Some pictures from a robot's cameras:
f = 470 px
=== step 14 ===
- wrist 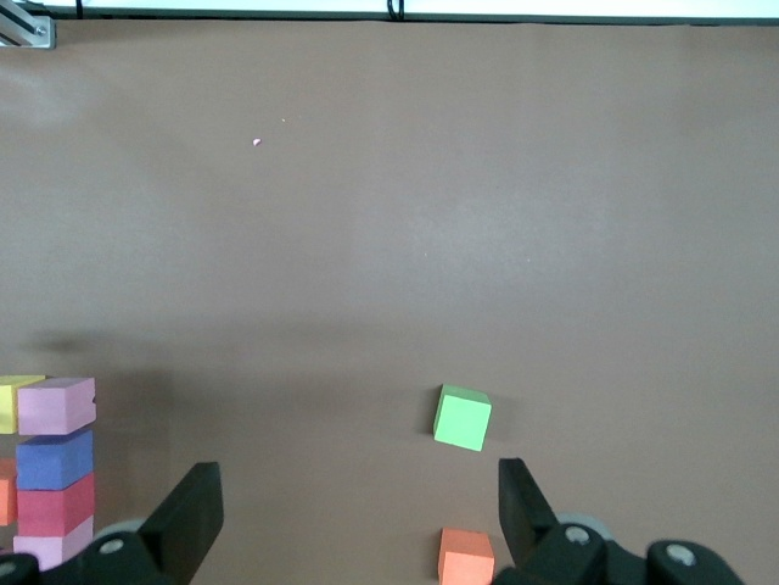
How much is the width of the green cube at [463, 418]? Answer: approx. 2.7 inches
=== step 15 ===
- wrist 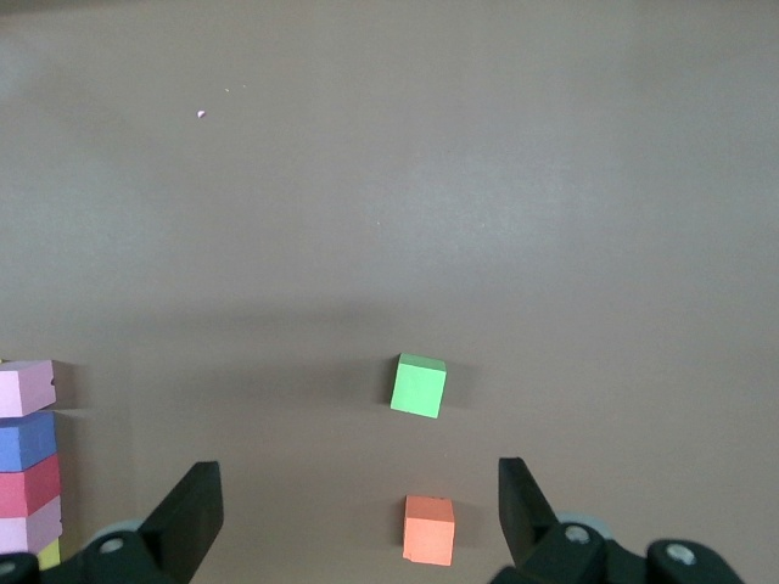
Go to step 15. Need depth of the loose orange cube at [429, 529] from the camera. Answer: approx. 23.6 inches
